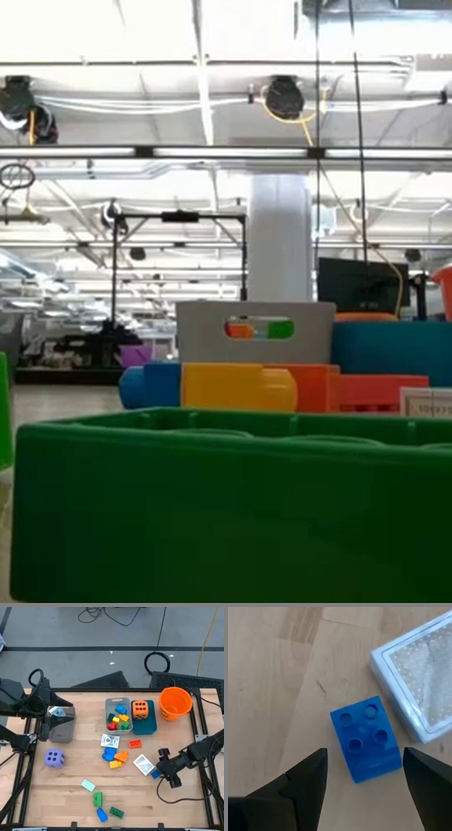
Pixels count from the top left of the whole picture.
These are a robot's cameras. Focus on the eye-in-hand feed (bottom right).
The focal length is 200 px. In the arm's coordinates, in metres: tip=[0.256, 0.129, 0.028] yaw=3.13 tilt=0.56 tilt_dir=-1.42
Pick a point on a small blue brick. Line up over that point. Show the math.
Small blue brick: at (367, 738)
Spot straight below the gripper: (364, 755)
Error right in the picture ~ 0.002 m
Error up in the picture ~ 0.010 m
Picture right, in the arm's axes = (cos(yaw), sin(yaw)) = (cos(3.13), sin(3.13)) = (-1.000, 0.012)
Picture up, in the arm's axes = (-sin(yaw), cos(yaw)) = (-0.012, -1.000)
Move = error right * picture right + error up * picture up = 0.002 * (-1.000, 0.012) + 0.010 * (-0.012, -1.000) = (-0.002, -0.010) m
Target = tip + move = (0.256, 0.129) + (-0.002, -0.010) = (0.254, 0.119) m
Distance to move = sqrt((-0.002)**2 + (-0.010)**2) = 0.010 m
Already lined up (within 0.02 m)? 0.010 < 0.02, so yes
